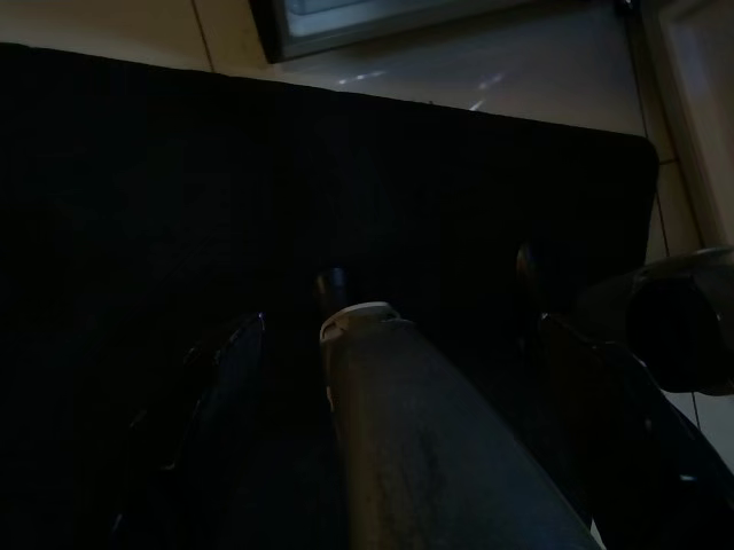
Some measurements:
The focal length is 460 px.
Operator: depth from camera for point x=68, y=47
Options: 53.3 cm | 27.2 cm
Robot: 53.3 cm
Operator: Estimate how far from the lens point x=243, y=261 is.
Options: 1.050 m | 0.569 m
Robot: 0.569 m
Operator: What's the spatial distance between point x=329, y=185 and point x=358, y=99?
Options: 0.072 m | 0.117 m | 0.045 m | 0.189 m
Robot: 0.117 m
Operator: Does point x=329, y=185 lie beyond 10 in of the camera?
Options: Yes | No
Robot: Yes
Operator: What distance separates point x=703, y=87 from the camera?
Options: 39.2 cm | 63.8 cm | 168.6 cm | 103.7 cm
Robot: 63.8 cm
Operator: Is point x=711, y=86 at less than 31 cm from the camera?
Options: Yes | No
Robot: No
